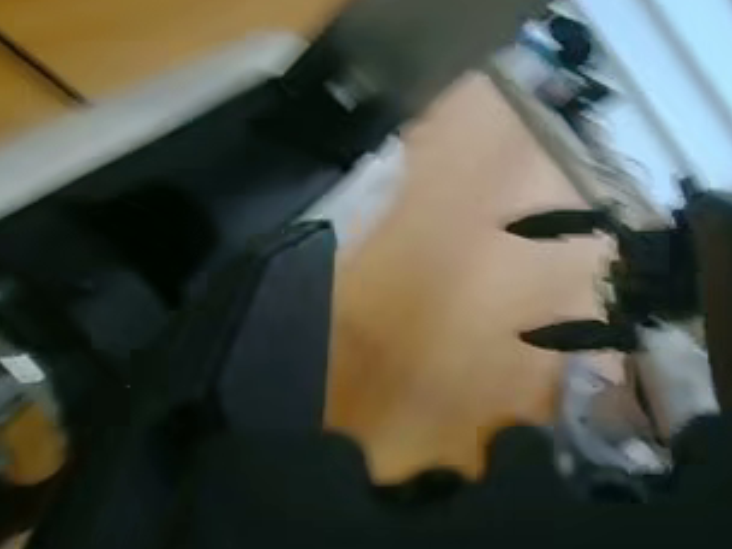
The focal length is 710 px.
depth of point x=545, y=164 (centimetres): 99
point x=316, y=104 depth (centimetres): 28
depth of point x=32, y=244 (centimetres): 20
